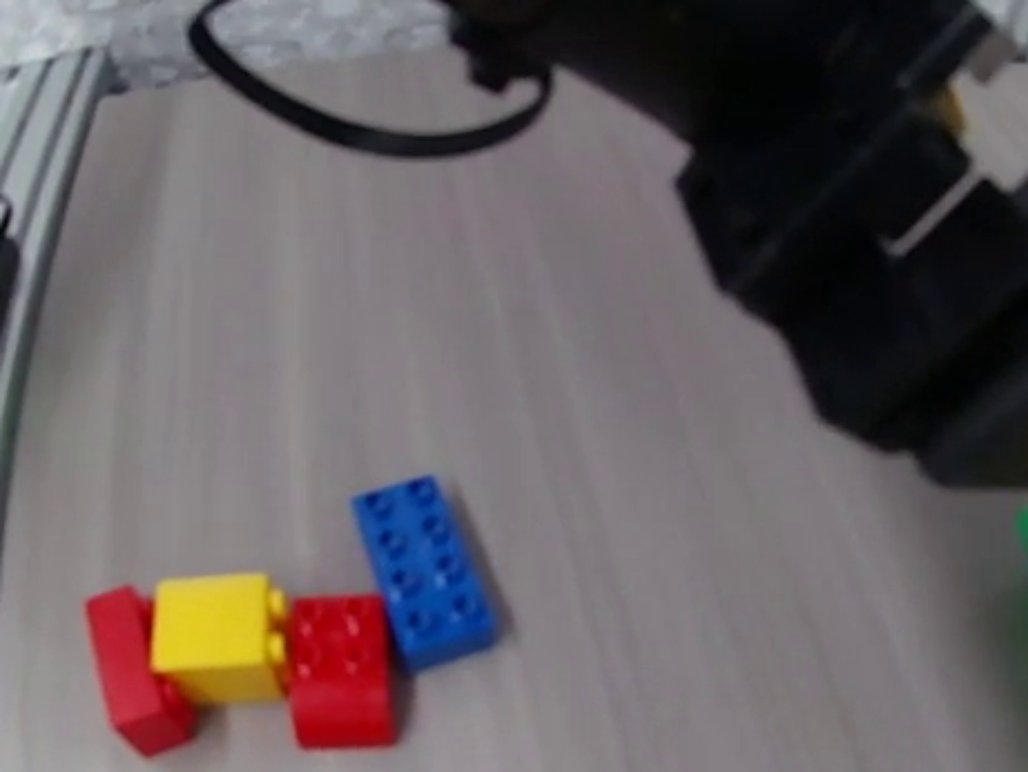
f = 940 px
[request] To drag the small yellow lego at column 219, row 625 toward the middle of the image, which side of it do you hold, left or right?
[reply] right
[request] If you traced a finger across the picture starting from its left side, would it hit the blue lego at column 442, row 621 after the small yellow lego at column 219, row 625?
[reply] yes
